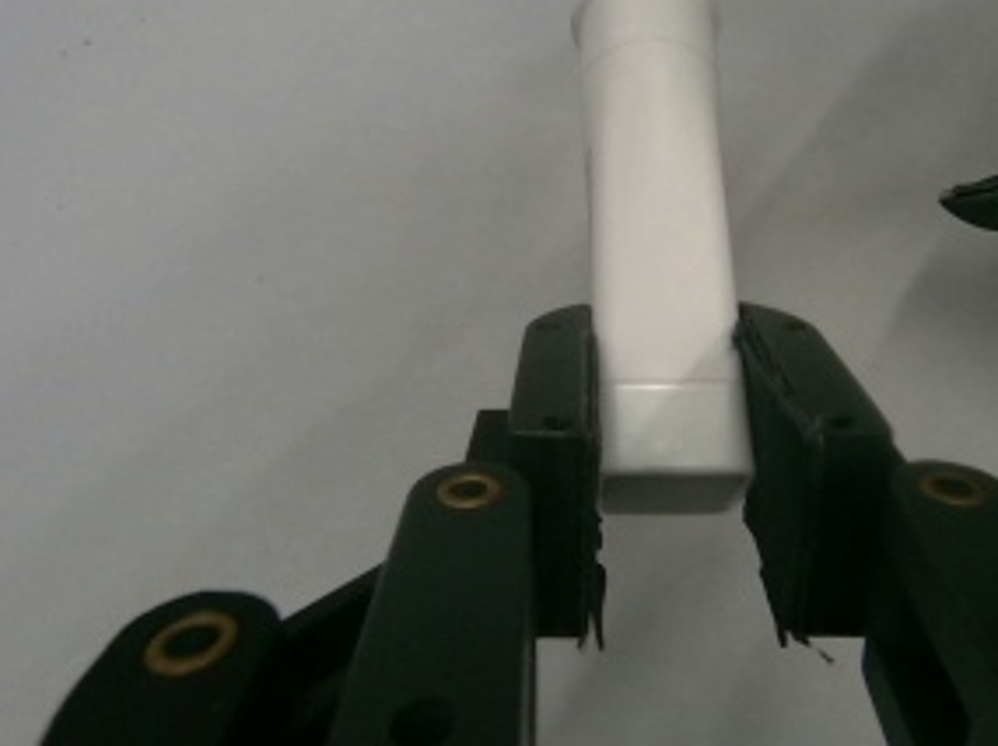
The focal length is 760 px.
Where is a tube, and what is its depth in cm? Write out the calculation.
Location: (649, 169)
Edge pixels: (594, 239), (727, 232)
Apparent size = sqrt((727 - 594)**2 + (239 - 232)**2) = 133 px
Physical size ~ 1.6 cm
Depth = focal length * physical size / apparent size = 760 * 1.6 / 133 = 9.1 cm
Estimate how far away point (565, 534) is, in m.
0.073
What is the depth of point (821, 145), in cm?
18.9
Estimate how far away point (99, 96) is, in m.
0.190
